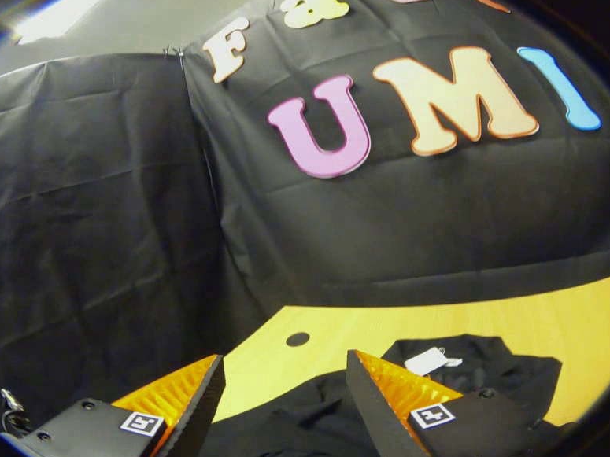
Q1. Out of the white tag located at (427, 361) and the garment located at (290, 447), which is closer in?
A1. The garment.

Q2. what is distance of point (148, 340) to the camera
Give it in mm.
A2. 563mm.

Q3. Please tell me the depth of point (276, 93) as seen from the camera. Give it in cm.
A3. 69.4cm.

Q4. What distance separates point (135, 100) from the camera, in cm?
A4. 69.1cm.

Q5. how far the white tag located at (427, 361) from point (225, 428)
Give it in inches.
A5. 13.1in.

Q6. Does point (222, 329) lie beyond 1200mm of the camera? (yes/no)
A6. No.

